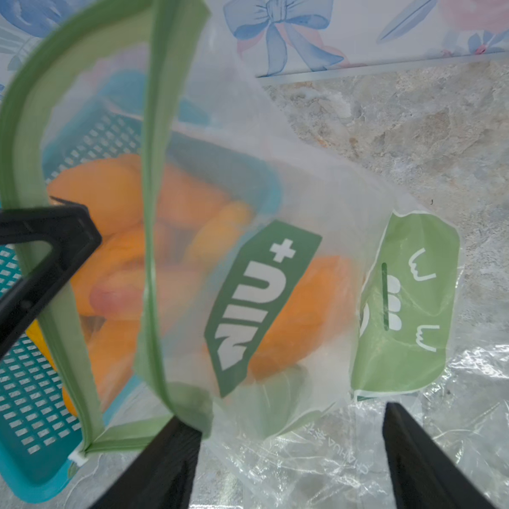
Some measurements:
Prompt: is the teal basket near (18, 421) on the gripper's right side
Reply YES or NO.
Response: NO

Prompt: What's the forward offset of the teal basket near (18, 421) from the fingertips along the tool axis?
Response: 4.6 in

